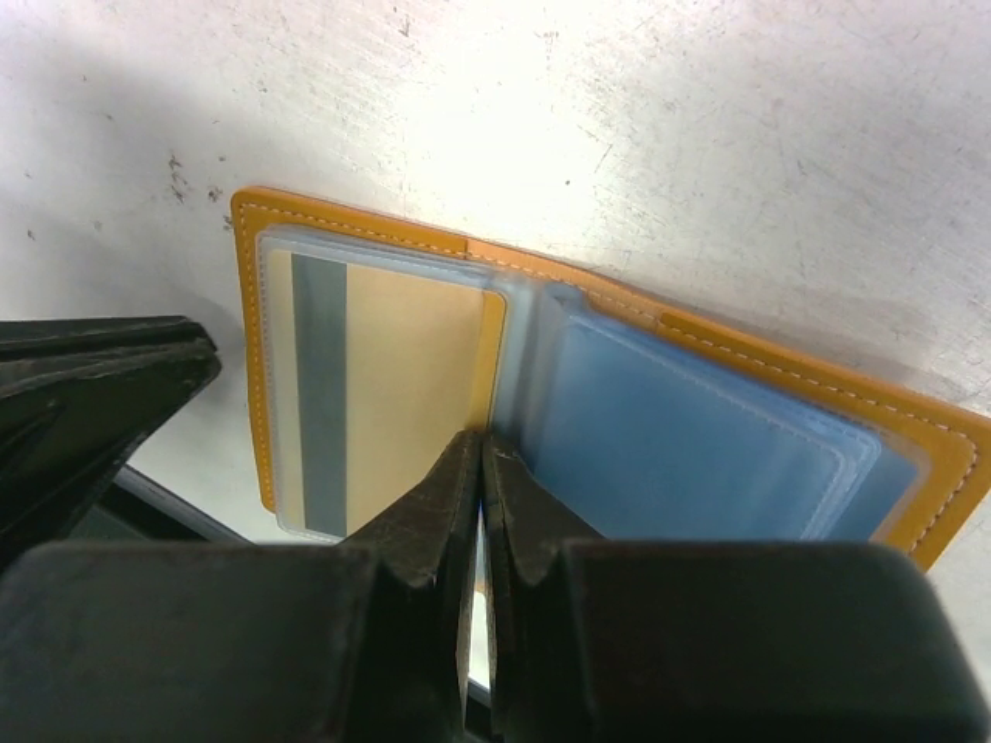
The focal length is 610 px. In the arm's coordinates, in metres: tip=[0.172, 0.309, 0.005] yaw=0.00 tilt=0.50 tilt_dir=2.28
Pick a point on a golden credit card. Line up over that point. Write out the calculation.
Golden credit card: pixel (406, 395)
Spot straight below the gripper: (487, 435)
Gap right in the picture ≈ -0.018 m
Gap up in the picture ≈ 0.012 m
Picture right, in the arm's axes = (cos(yaw), sin(yaw)) = (cos(0.00), sin(0.00)) = (1.000, 0.000)
Picture up, in the arm's axes = (-sin(yaw), cos(yaw)) = (0.000, 1.000)
Move = gap right × picture right + gap up × picture up = -0.018 × (1.000, 0.000) + 0.012 × (0.000, 1.000) = (-0.018, 0.012) m
Goal = tip + move = (0.172, 0.309) + (-0.018, 0.012) = (0.154, 0.321) m
Distance to move = √((-0.018)² + 0.012²) = 0.022 m
Lined up before moving (within 0.02 m)? 0.022 ≥ 0.02, so no
